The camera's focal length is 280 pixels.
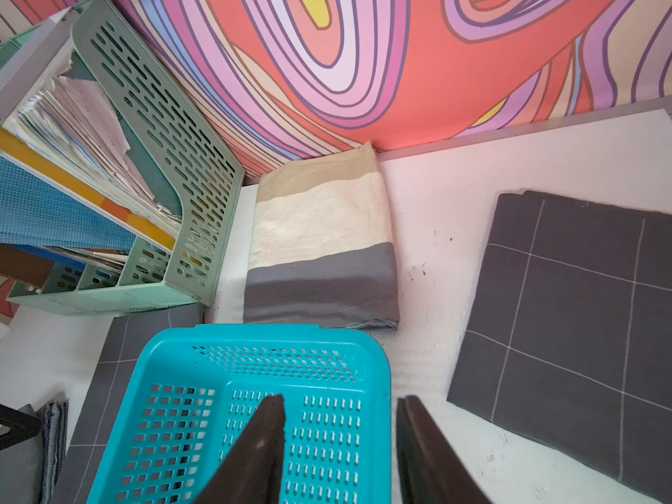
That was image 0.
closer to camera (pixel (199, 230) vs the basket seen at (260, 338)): The basket seen at (260, 338).
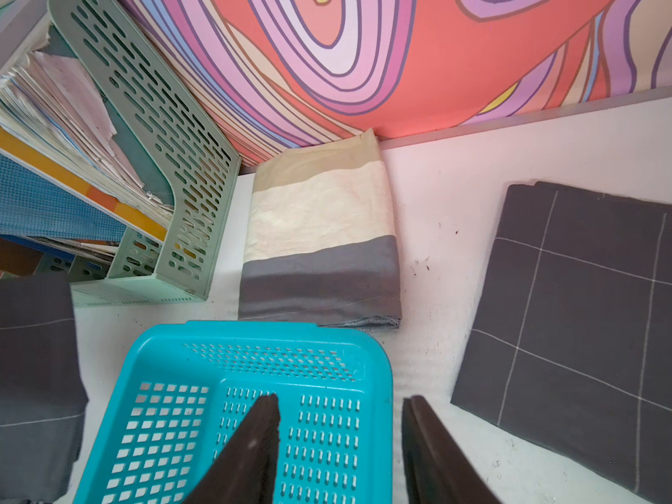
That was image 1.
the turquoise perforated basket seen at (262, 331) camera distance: 10.0 in.
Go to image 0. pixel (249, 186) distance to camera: 22.3 in.
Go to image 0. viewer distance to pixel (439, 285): 13.3 in.
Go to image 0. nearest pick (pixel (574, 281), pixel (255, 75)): Pixel (574, 281).
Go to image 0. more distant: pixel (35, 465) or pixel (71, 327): Pixel (71, 327).
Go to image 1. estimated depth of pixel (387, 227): 14.0 in.
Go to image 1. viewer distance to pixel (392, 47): 13.9 in.
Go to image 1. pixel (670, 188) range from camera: 11.2 in.
